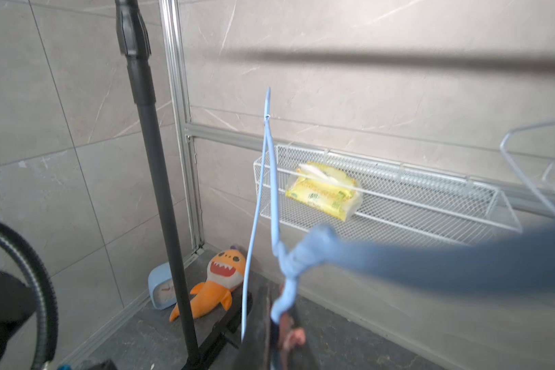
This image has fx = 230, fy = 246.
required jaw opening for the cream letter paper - not in view
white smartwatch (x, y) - white smartwatch not found
